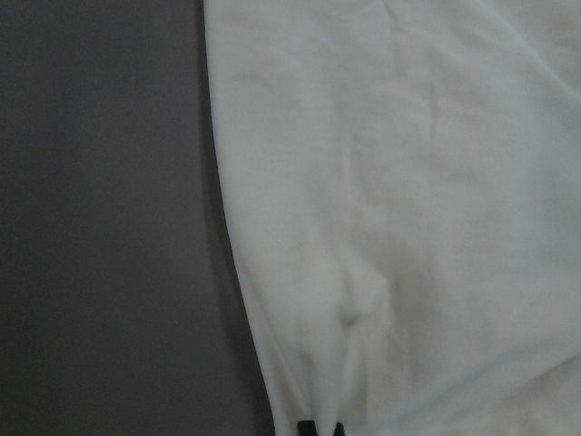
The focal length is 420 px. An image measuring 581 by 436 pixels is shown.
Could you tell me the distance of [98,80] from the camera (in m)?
0.184

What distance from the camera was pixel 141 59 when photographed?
0.611ft

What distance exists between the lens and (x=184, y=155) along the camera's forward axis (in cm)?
18.6

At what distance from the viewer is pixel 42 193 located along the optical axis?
179 millimetres

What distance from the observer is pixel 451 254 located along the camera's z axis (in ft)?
0.644

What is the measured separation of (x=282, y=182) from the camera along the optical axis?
0.197 meters

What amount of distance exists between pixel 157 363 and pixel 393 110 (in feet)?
0.530

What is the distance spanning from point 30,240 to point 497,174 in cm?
21.7

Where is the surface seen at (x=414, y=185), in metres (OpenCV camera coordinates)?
(0.060, -0.017, 0.205)

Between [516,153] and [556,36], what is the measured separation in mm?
74

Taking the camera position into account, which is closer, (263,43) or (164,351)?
(164,351)

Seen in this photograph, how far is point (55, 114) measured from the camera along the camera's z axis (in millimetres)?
181

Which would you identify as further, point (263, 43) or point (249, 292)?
point (263, 43)

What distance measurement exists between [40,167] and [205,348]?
10.3cm

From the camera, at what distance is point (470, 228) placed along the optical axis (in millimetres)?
203

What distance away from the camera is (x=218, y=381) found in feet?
0.595

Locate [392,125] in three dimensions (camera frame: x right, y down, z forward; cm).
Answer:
(5.0, -4.7, 21.0)

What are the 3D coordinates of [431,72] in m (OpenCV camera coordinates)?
(0.072, -0.076, 0.217)

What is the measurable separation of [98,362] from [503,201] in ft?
0.658

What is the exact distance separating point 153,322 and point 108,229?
44 mm

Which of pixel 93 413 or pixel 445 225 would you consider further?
pixel 445 225
